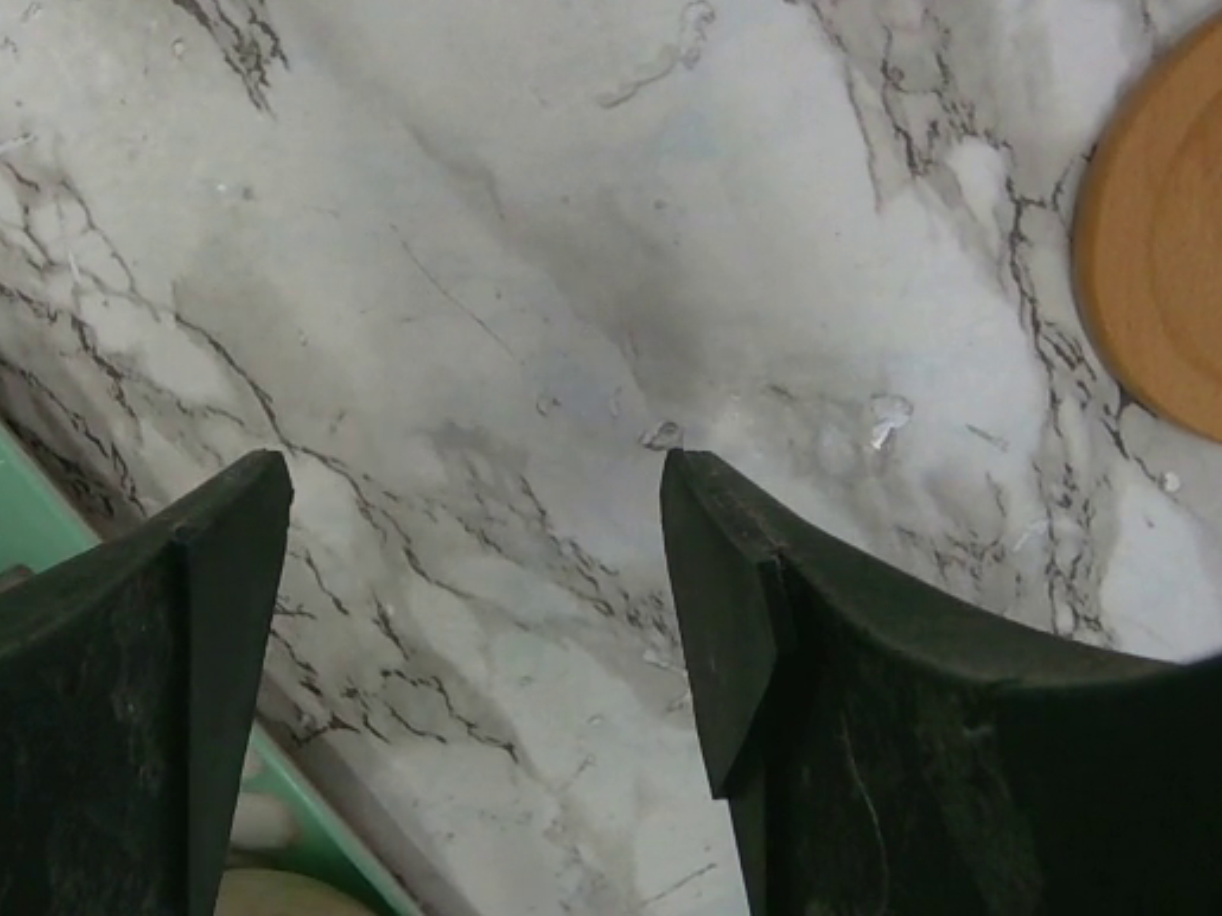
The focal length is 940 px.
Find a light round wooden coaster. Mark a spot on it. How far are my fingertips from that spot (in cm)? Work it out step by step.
Where the fingertips would meet: at (474, 465), depth ≈ 14.9 cm
Light round wooden coaster: at (1173, 210), depth ≈ 17.2 cm
Ahead = object depth − fingertip depth = 17.2 − 14.9 = 2.3 cm
Right of the fingertips ≈ 12.9 cm
Down from the fingertips ≈ -4.4 cm
Straight-line distance = √(ahead² + right² + down²) = √(2.3² + 12.9² + (-4.4)²) = 13.8 cm
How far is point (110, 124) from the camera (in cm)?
18.2
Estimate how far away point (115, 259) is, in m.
0.19
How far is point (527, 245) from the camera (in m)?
0.18
